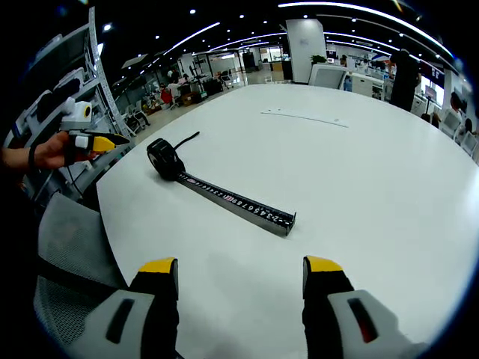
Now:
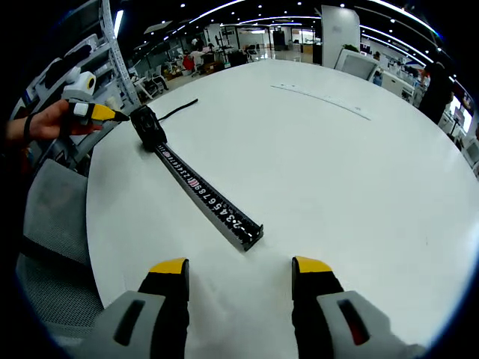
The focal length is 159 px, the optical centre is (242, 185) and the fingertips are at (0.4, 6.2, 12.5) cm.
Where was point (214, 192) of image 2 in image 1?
[250, 201]
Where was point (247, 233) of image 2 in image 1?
[285, 222]
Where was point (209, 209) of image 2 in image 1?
[251, 213]
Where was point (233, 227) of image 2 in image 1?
[274, 221]
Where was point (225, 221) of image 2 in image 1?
[267, 218]
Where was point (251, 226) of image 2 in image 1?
[286, 217]
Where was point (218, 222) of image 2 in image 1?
[260, 221]
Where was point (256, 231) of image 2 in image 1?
[291, 219]
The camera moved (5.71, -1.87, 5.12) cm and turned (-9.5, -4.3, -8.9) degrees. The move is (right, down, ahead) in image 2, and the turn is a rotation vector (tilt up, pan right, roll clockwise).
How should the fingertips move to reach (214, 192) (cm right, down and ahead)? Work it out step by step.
Same point in image 1: (250, 201)
Lens distortion: small
Without the rotation = (250, 201) rotated by (9.5, 4.3, 8.9) degrees = (261, 177)
Parallax in x = 261 - 214 = 47 px
Pixels from centre = 261 - 242 = 19 px
Depth = (focal length · move right - pixels from centre · move ahead) / parallax = (159 · 5.71 - 19 · 5.12) / 47 = (907.89 - 97.28) / 47 = 810.61 / 47 = 17.2 cm
Right of the camera = (x - centre x) · depth / focal length = (214 - 242) · 17.2 / 159 = -3.0 cm
Down from the camera = (y - centre y) · depth / focal length = (192 - 185) · 17.2 / 159 = 0.8 cm
Offset = (right, down, depth) - fingertips = (-3.0, 0.8, 17.2) - (0.4, 6.2, 12.5) = (-3.4, -5.4, 4.7) cm
Would the fingertips close on that exact spot? no
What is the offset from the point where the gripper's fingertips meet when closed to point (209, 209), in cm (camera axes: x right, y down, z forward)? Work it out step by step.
Same point in image 1: (251, 213)
Lens distortion: small
Without the rotation = (251, 213) rotated by (9.5, 4.3, 8.9) degrees = (260, 188)
Parallax in x = 260 - 209 = 51 px
Pixels from centre = 260 - 242 = 18 px
Depth = (focal length · move right - pixels from centre · move ahead) / parallax = (159 · 5.71 - 18 · 5.12) / 51 = (907.89 - 92.16) / 51 = 815.73 / 51 = 16.0 cm
Right of the camera = (x - centre x) · depth / focal length = (209 - 242) · 16.0 / 159 = -3.3 cm
Down from the camera = (y - centre y) · depth / focal length = (209 - 185) · 16.0 / 159 = 2.4 cm
Offset = (right, down, depth) - fingertips = (-3.3, 2.4, 16.0) - (0.4, 6.2, 12.5) = (-3.7, -3.8, 3.5) cm
Would the fingertips close on that exact spot? no
